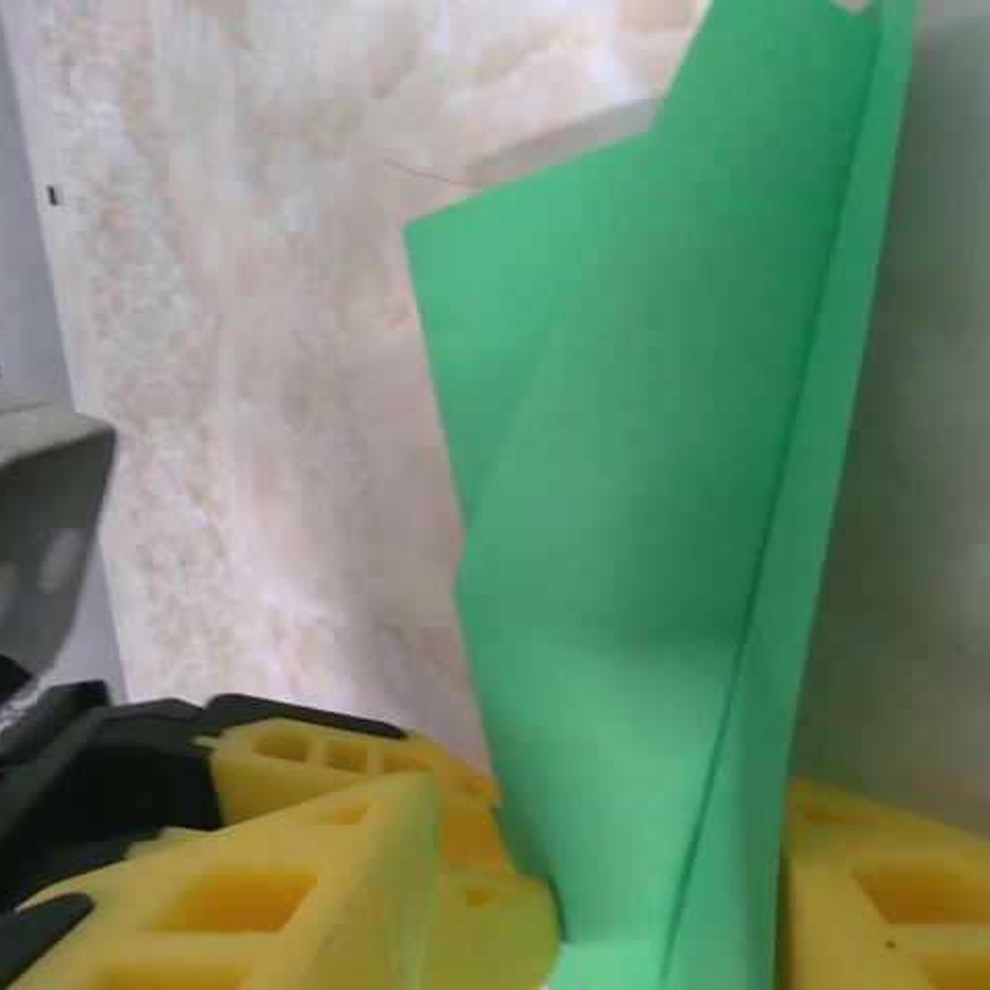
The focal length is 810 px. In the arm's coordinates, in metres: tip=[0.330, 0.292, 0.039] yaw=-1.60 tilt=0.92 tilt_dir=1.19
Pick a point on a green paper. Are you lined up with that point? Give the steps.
Green paper: pixel (644, 516)
Where the gripper would land if lowered straight down: (754, 735)
Offset right in the picture: about -0.002 m
Offset up in the picture: about 0.033 m
Picture right, in the arm's axes = (cos(yaw), sin(yaw)) = (cos(-1.60), sin(-1.60)) = (-0.029, -1.000)
Picture up, in the arm's axes = (-sin(yaw), cos(yaw)) = (1.000, -0.029)
Move = offset right * picture right + offset up * picture up = -0.002 * (-0.029, -1.000) + 0.033 * (1.000, -0.029) = (0.033, 0.001) m
New position = tip + move = (0.330, 0.292) + (0.033, 0.001) = (0.363, 0.293) m
Length of the move = sqrt(0.033^2 + 0.001^2) = 0.033 m
Lined up (within 0.02 m)? 0.033 >= 0.02, so no
